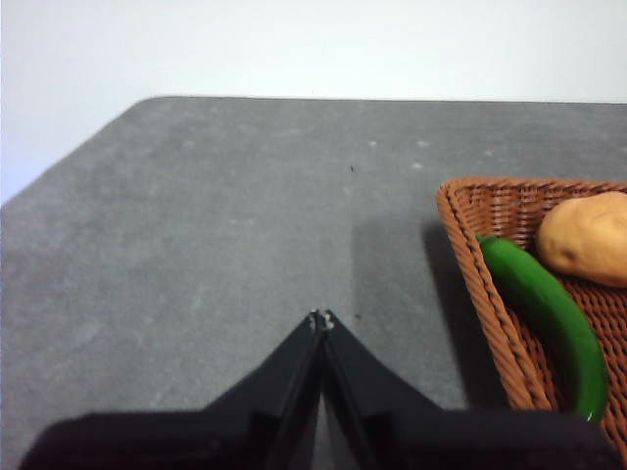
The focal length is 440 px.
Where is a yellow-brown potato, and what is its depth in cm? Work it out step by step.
Position in the image: (582, 234)
Endpoints: (581, 198), (581, 276)
Size in pixels = 276 - 198 = 78 px
Physical size ≈ 5.5 cm
Depth = focal length × physical size / size in pixels = 440 × 5.5 / 78 = 31.0 cm
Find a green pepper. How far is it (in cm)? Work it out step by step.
Position in the image: (525, 284)
Endpoints: (534, 330), (576, 304)
Size in pixels = √((576 - 534)² + (330 - 304)²) = 49 px
Physical size ≈ 2.9 cm
Depth = focal length × physical size / size in pixels = 440 × 2.9 / 49 = 26.0 cm
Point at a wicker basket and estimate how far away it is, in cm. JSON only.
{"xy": [504, 206], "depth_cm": 35.5}
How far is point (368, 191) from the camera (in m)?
0.47
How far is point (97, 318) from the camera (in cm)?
30.7
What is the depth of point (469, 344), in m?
0.29
